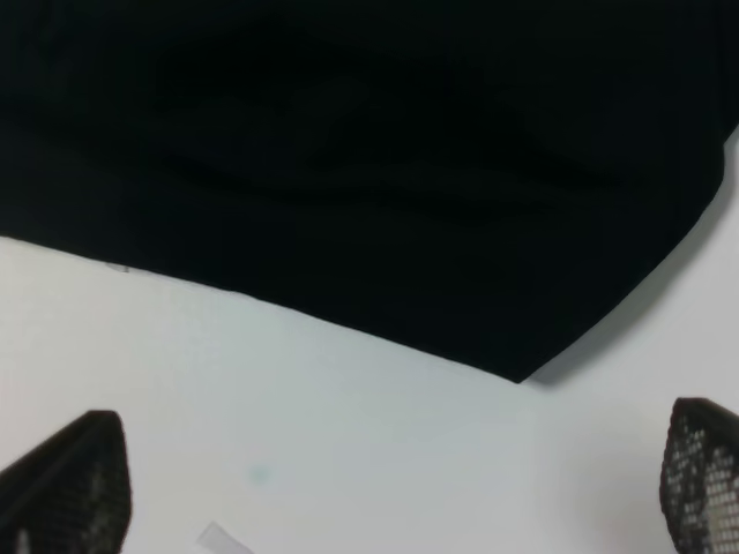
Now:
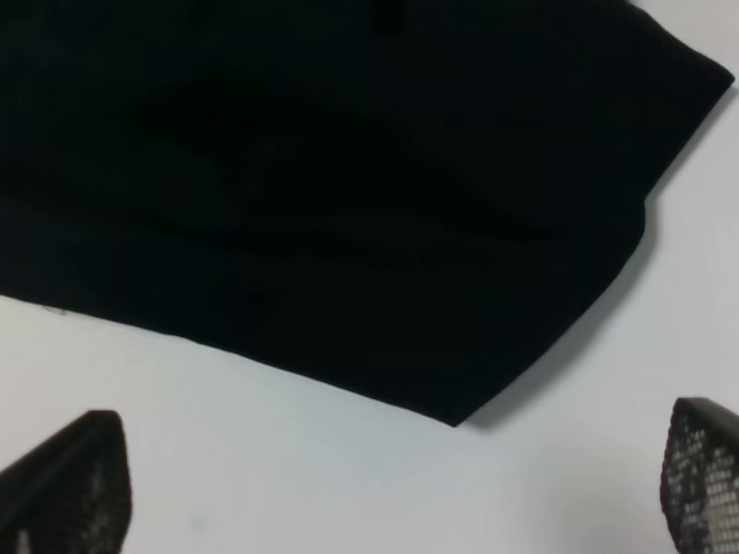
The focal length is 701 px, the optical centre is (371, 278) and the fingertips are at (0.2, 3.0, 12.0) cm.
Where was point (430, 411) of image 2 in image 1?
[490, 367]
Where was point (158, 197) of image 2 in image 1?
[214, 153]
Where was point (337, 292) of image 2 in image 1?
[396, 247]
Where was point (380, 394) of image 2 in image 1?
[440, 349]
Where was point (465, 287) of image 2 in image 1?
[528, 241]
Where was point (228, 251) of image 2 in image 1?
[285, 206]
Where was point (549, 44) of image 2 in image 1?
out of view
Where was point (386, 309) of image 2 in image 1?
[446, 264]
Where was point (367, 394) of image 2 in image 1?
[428, 350]
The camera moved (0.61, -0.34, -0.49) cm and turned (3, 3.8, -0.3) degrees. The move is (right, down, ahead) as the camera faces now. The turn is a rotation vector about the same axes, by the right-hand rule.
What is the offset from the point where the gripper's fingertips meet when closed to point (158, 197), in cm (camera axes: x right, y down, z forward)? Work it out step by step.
In image 1: (214, 153)
Lens distortion: small
Without the rotation = (214, 153) rotated by (-3, -3.8, 0.3) degrees = (166, 188)
Disparity in y = 188 − 197 = -9 px, too small to triangulate
Depth by eye ≈ 31.2 cm
Right of the camera = (x − centre x) × depth / focal length = (158 − 371) × 31.2 / 701 = -9.5 cm
Down from the camera = (y − centre y) × depth / focal length = (197 − 278) × 31.2 / 701 = -3.6 cm
Offset = (right, down, depth) − fingertips = (-9.5, -3.6, 31.2) − (0.2, 3.0, 12.0) = (-9.7, -6.6, 19.2) cm
Between the fingers? no
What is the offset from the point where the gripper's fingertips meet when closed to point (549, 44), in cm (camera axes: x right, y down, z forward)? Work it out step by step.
In image 1: out of view, so can't triangulate
Depth by eye ≈ 30.5 cm
Right of the camera ≈ 7.6 cm
Down from the camera ≈ -10.1 cm
Offset = (right, down, depth) − fingertips = (7.6, -10.1, 30.5) − (0.2, 3.0, 12.0) = (7.4, -13.1, 18.5) cm
Between the fingers? no
